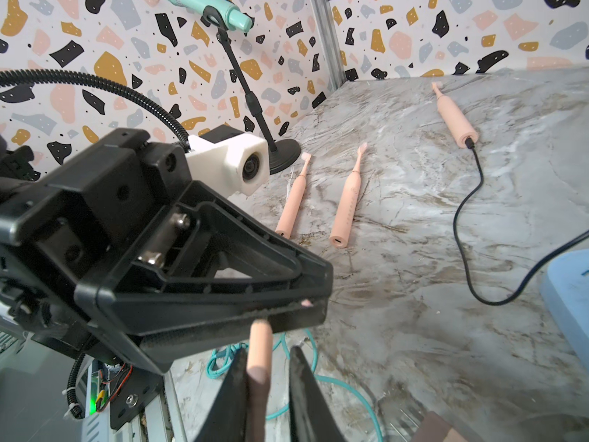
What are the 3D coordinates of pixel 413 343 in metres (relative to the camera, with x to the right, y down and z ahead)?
(0.107, 0.104, 0.240)

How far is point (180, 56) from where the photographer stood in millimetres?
535

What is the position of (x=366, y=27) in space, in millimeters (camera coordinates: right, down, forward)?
(175, -452, 640)

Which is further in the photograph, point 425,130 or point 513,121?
point 425,130

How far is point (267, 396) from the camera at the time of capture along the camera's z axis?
72 millimetres

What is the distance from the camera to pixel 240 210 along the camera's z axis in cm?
11.3

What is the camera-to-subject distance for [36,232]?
6.8cm

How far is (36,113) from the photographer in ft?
1.392

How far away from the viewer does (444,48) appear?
0.555m

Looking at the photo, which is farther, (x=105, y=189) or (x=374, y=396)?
(x=374, y=396)

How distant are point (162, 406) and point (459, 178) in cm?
46.0

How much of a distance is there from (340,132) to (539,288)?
411 millimetres

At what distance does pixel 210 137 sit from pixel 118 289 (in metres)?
0.112

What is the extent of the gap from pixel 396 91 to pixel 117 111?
61.8 cm

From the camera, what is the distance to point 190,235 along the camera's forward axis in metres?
0.107

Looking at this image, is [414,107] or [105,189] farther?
[414,107]

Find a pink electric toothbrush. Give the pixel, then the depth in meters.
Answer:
(259,345), 0.080 meters

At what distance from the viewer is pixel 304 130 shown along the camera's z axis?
0.634m
